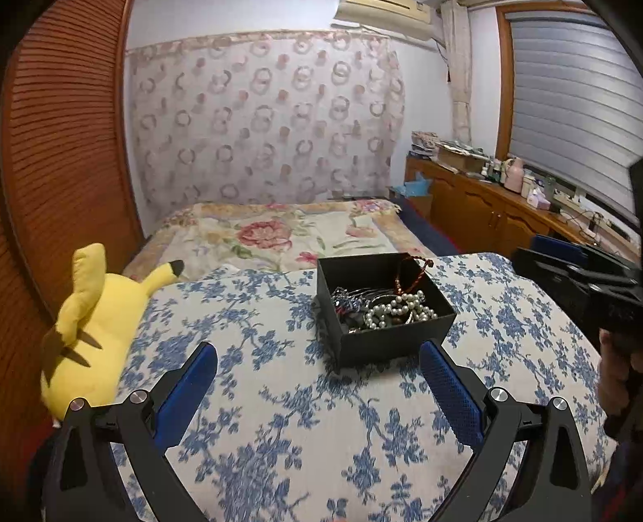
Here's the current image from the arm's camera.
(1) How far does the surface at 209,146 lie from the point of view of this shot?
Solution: roughly 6 ft
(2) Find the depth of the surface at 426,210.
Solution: roughly 6 ft
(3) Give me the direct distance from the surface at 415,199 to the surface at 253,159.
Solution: roughly 4 ft
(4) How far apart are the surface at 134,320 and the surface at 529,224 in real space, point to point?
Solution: roughly 6 ft
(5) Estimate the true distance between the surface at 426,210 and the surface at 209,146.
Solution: roughly 6 ft
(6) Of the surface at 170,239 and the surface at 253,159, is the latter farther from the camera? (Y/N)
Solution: Y
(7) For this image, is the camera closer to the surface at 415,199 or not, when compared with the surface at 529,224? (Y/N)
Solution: N
